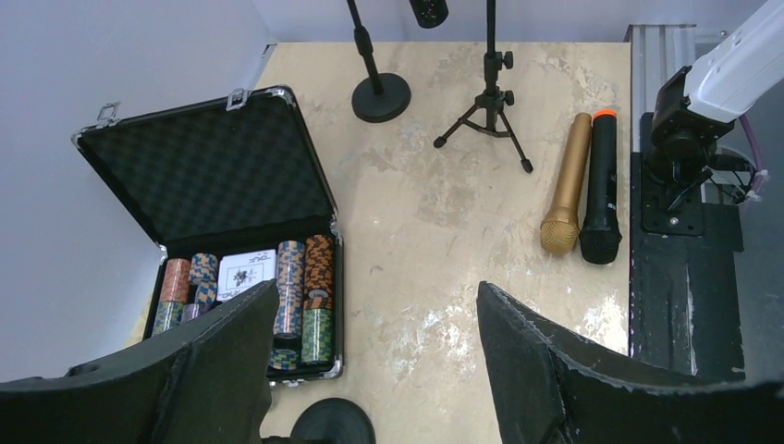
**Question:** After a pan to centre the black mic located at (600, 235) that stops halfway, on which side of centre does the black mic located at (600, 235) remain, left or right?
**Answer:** Right.

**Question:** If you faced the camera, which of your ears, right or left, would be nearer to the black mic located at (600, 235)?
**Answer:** Left.

